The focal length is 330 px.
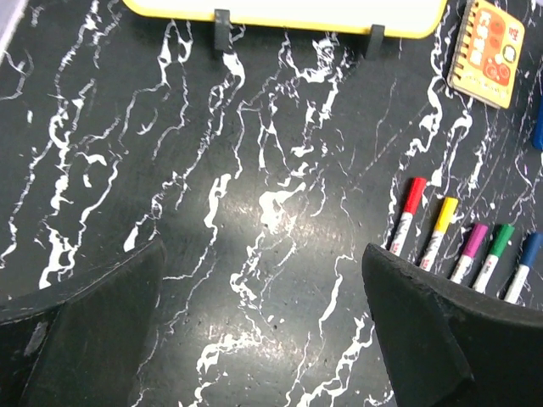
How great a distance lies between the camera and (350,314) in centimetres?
33.5

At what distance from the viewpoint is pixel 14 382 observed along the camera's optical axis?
65mm

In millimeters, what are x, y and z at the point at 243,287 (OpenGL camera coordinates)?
(-20, -76, -312)

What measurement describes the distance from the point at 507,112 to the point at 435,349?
41.1 centimetres

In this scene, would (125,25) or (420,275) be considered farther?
(125,25)

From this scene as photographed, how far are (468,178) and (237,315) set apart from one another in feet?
0.959

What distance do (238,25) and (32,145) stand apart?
213 mm

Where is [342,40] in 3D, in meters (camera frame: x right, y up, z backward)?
(0.079, 0.170, -0.339)

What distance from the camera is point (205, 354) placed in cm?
30.3

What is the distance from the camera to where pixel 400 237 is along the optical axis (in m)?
0.338

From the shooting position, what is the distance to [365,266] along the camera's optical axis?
145 millimetres

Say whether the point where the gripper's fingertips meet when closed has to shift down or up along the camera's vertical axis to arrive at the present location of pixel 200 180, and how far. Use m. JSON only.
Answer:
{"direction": "up", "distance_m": 0.042}

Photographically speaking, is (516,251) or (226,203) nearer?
(226,203)

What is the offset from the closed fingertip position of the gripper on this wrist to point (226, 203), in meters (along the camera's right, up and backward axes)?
(-0.034, 0.020, -0.161)

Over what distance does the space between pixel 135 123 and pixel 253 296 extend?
7.50 inches

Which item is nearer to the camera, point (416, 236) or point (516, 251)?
point (416, 236)

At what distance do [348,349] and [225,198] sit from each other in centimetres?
19.5

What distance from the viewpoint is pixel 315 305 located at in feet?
1.072

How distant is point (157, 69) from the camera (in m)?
0.299

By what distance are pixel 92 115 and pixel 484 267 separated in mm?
429

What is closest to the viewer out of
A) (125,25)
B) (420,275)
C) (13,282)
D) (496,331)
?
(496,331)

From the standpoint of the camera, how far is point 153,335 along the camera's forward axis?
293 millimetres

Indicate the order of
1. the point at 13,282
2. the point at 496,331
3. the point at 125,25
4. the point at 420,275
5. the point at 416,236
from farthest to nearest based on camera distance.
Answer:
the point at 416,236
the point at 125,25
the point at 13,282
the point at 420,275
the point at 496,331

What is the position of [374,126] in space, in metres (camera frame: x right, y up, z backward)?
(0.113, 0.082, -0.345)

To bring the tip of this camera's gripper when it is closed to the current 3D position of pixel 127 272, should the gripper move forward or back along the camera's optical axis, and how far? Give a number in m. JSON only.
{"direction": "back", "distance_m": 0.038}

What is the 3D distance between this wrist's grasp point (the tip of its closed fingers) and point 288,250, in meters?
0.176

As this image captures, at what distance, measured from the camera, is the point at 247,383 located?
0.310m
